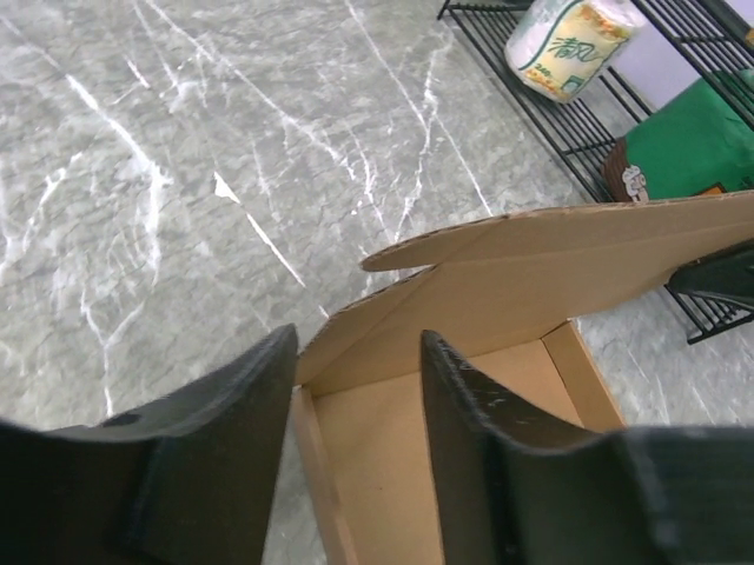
What's the approach distance from the fingertips to the green packet @ (692, 147)? Ignoring sideways offset, the green packet @ (692, 147) is ahead of the fingertips along the gripper's pointing direction by 248 mm.
For alignment with the green packet @ (692, 147), what lateral step should the arm take? Measured sideways from the fingers, the position of the green packet @ (692, 147) is 263 mm right.
